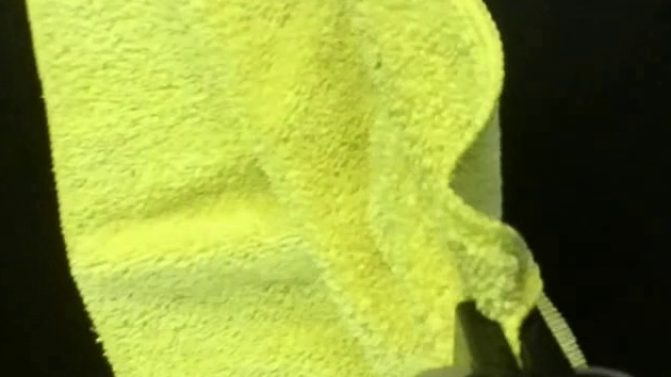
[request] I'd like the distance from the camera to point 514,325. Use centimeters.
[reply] 15.6 cm
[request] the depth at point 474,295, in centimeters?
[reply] 16.9 cm
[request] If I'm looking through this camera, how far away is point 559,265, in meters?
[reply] 0.254 m
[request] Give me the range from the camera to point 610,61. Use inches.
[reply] 9.6 in
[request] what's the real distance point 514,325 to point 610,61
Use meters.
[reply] 0.121 m
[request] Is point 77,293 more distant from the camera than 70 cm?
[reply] no
